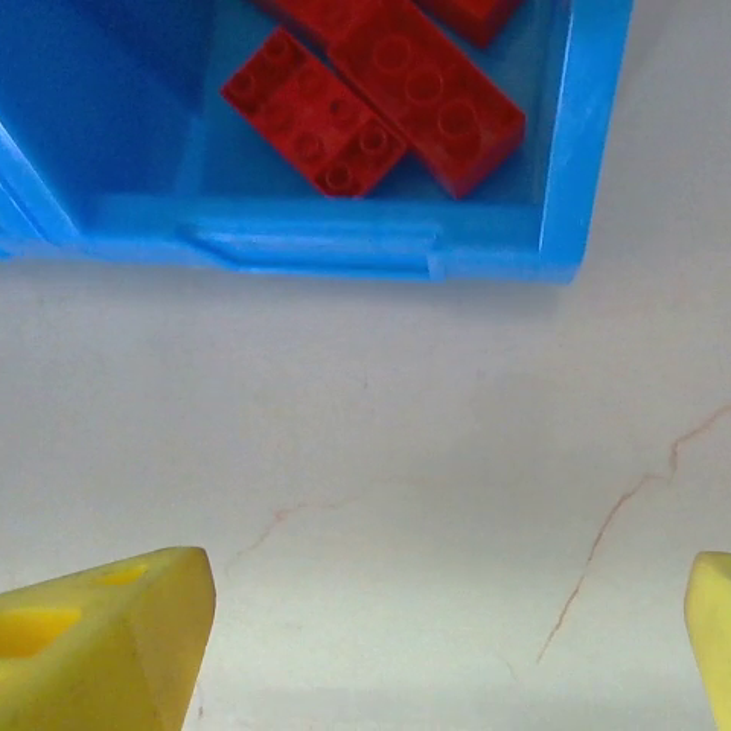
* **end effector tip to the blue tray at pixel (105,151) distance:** 0.15 metres.
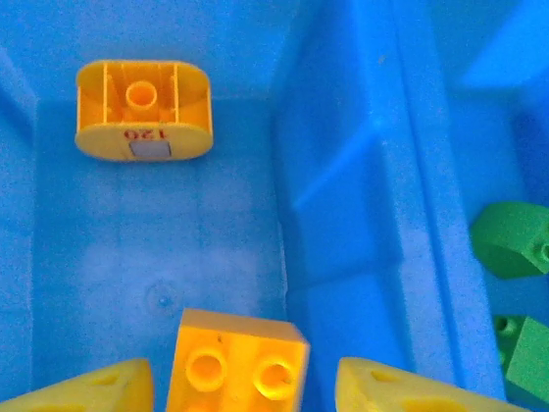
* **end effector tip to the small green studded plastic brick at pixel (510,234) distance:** 0.18 metres.
